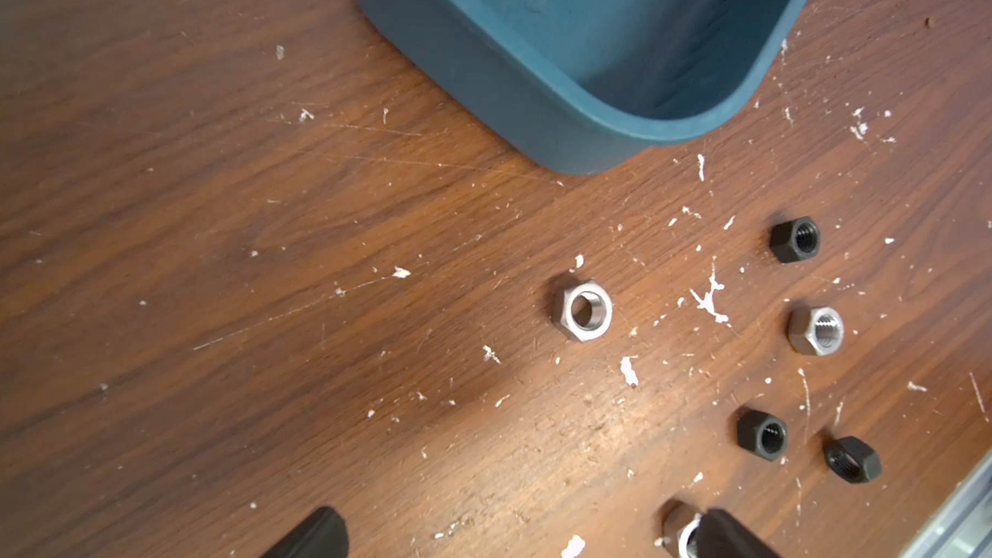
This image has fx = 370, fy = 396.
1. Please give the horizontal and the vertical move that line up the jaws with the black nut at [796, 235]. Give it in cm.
right by 15.3 / up by 3.1
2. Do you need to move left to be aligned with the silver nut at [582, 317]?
no
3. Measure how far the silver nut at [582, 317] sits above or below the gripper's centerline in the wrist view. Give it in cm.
up by 0.7
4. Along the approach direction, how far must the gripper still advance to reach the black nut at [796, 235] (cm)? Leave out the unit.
13.4
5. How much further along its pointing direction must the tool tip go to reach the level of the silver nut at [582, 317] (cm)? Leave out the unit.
8.9
